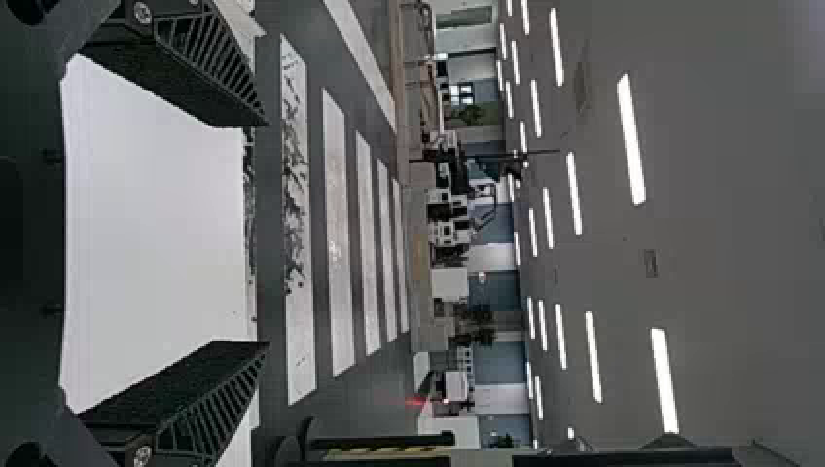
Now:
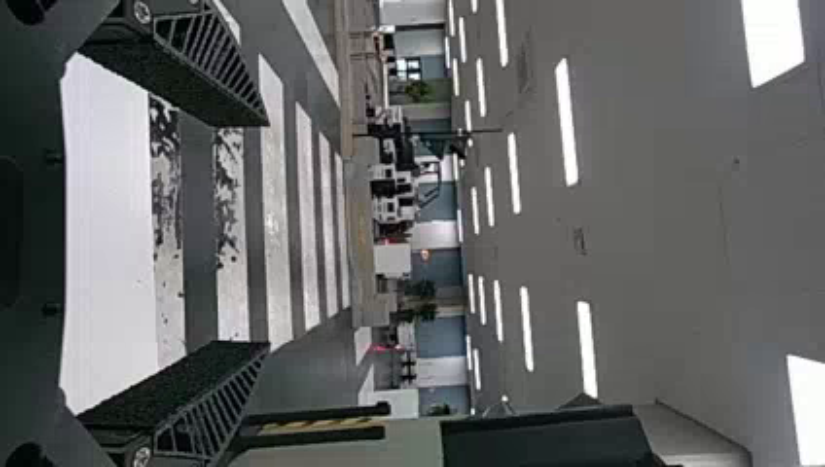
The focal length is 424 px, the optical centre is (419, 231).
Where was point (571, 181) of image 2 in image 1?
[638, 200]
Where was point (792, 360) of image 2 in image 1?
out of view
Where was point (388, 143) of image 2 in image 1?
[443, 167]
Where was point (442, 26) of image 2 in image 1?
[494, 50]
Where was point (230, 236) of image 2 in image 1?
[297, 262]
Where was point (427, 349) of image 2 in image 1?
[485, 375]
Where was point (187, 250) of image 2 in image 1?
[260, 276]
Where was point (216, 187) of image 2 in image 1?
[285, 216]
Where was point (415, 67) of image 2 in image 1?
[467, 91]
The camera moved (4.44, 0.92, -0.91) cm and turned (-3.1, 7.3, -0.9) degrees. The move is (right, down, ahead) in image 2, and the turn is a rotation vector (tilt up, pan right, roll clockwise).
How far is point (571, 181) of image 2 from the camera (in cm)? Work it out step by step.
Match in image 1: (638, 200)
Lens distortion: small
With the camera's turn undone = (638, 200) rotated by (3.1, -7.3, 0.9) degrees = (575, 182)
Shift in x = 575 − 571 = 4 px, too small to triangulate
Depth ≈ 424.0 cm
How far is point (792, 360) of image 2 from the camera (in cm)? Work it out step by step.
Match in image 1: out of view, so can't triangulate
Depth ≈ 181.7 cm
